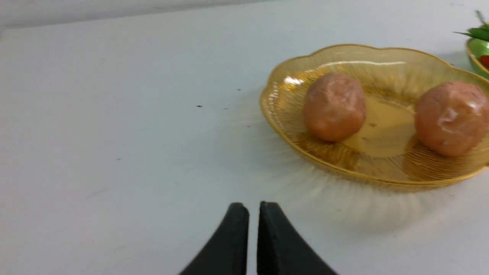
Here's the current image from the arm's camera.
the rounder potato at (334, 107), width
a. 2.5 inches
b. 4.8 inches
a
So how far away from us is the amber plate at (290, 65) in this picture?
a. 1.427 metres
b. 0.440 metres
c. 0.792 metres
b
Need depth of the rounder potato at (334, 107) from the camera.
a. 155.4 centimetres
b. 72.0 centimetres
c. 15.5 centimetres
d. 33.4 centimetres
d
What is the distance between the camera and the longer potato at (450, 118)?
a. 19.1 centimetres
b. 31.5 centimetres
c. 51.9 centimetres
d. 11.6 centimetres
b
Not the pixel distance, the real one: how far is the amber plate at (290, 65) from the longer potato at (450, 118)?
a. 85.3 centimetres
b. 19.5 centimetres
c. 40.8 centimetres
b
